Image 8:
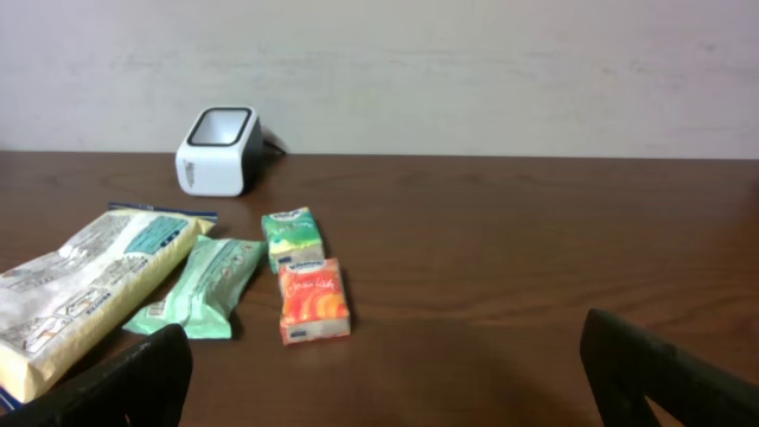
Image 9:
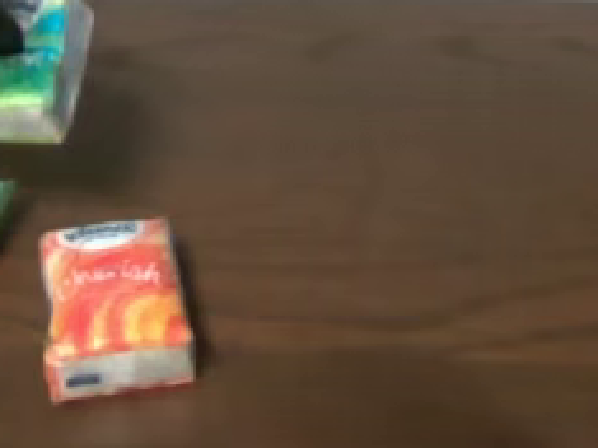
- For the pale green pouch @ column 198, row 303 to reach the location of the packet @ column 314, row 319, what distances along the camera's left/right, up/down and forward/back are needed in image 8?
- 8.9 cm to the right, 1.0 cm down, 0.4 cm back
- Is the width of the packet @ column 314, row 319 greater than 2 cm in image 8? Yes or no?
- yes
